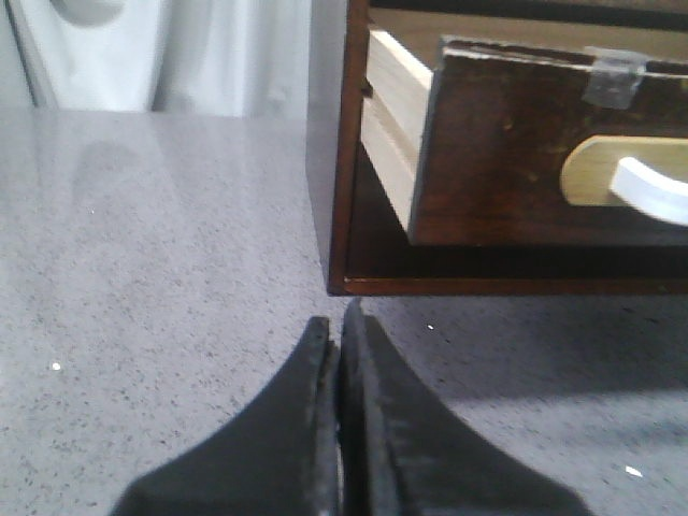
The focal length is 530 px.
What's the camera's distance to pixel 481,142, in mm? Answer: The depth is 194 mm.
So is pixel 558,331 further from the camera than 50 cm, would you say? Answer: No.
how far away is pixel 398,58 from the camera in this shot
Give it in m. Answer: 0.241 m.
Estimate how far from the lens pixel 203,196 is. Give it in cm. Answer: 50.4 cm from the camera.
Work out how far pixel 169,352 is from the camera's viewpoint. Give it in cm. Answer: The depth is 30.8 cm.
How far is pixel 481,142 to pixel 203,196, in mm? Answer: Best guess: 361 mm.
